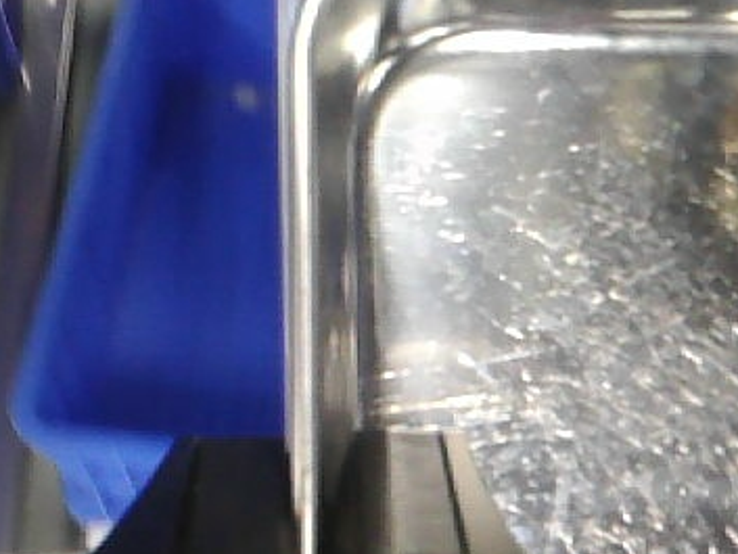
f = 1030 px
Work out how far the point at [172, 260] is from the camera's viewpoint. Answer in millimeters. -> Looks like 838 mm.
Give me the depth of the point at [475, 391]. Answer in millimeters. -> Its depth is about 148 mm.
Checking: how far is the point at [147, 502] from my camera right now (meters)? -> Somewhere near 0.096 m.
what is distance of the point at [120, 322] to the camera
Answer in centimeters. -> It's about 80.4 cm away.
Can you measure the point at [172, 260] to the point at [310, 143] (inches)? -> I get 27.7 in.
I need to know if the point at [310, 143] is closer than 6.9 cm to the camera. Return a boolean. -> False
